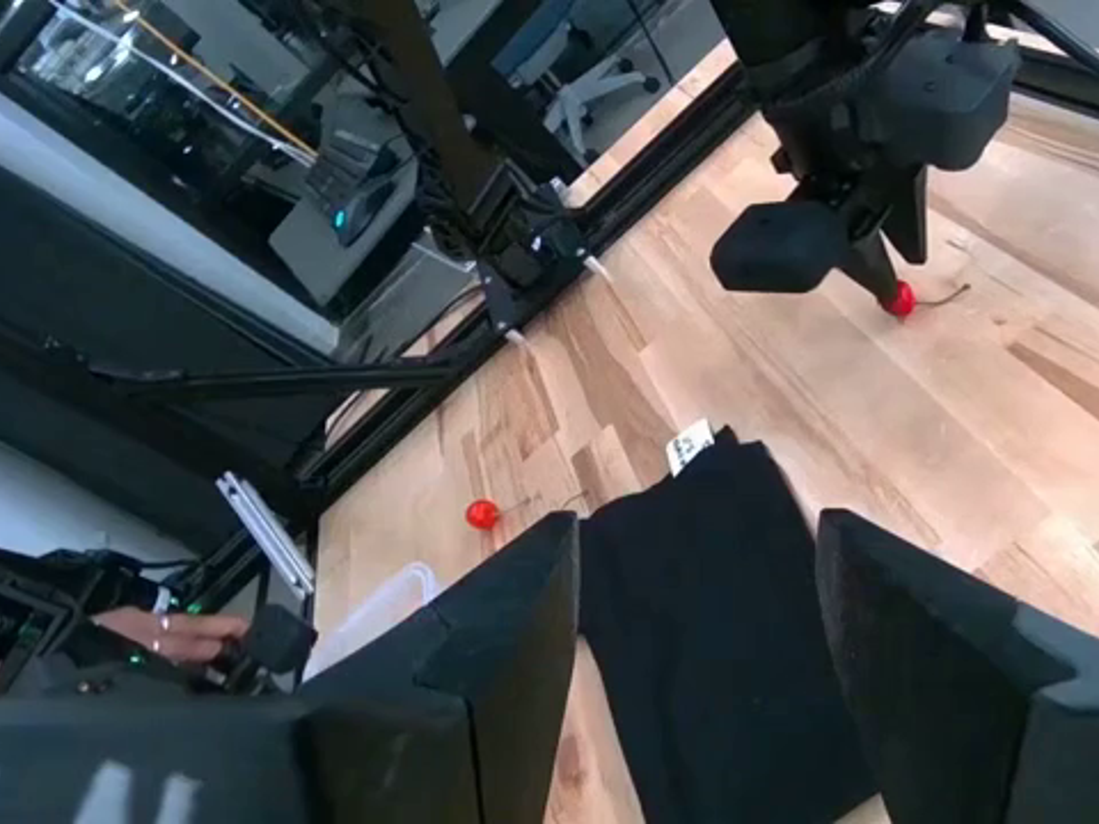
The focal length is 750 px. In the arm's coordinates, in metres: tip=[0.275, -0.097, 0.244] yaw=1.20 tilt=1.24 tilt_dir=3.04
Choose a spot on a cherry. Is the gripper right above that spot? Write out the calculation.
Cherry: at (898, 300)
Where the gripper would land: below the picture
Offset right in the picture: about 0.009 m
Offset up in the picture: about 0.303 m
Picture right, in the arm's axes = (cos(yaw), sin(yaw)) = (cos(1.20), sin(1.20)) = (0.362, 0.932)
Picture up, in the arm's axes = (-sin(yaw), cos(yaw)) = (-0.932, 0.362)
Move = offset right * picture right + offset up * picture up = 0.009 * (0.362, 0.932) + 0.303 * (-0.932, 0.362) = (-0.279, 0.118) m
New position = tip + move = (0.275, -0.097) + (-0.279, 0.118) = (-0.004, 0.021) m
Distance to move = sqrt((-0.279)^2 + 0.118^2) = 0.303 m
Lined up (within 0.02 m)? 0.303 >= 0.02, so no
